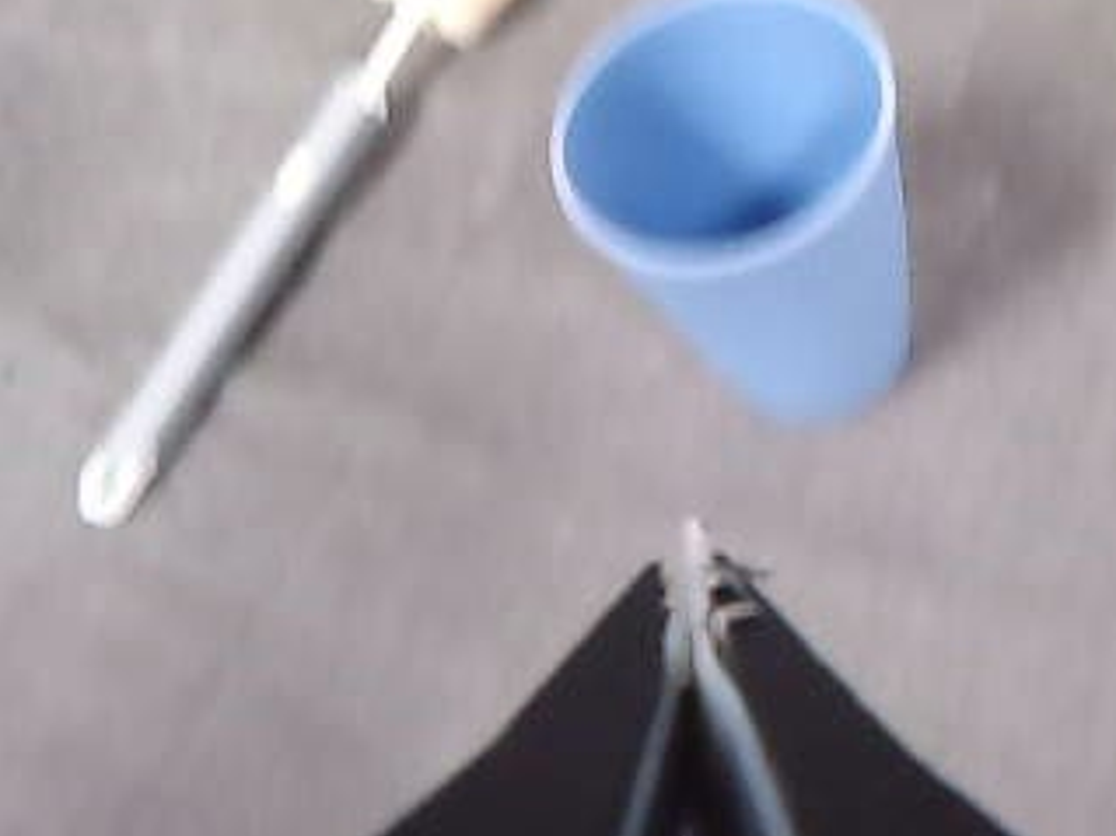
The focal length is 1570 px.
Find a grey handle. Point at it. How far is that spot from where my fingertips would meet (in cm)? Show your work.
Where the fingertips would meet: at (691, 603), depth: about 13.4 cm
Grey handle: at (341, 131), depth: about 51.9 cm
Forward = object depth - fingertip depth = 51.9 - 13.4 = 38.5 cm
Right of the fingertips: about -11.6 cm
Down from the fingertips: about -8.1 cm
Distance = sqrt(forward^2 + right^2 + down^2) = sqrt(38.5^2 + (-11.6)^2 + (-8.1)^2) = 41.0 cm
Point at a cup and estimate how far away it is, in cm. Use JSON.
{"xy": [722, 148], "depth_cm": 42.2}
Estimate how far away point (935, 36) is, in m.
0.49
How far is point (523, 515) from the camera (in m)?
0.45
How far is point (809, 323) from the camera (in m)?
0.37
